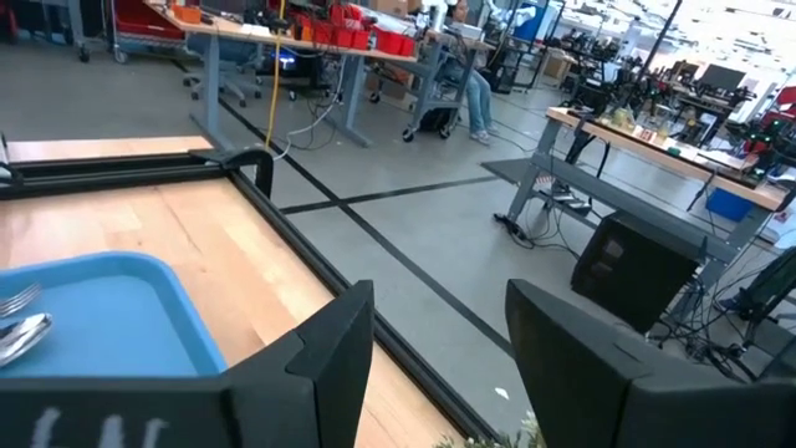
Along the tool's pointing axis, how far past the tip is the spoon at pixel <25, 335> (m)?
0.200 m ahead.

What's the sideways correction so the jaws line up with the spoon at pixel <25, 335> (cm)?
Roughly 34.2 cm left for the spoon at pixel <25, 335>.

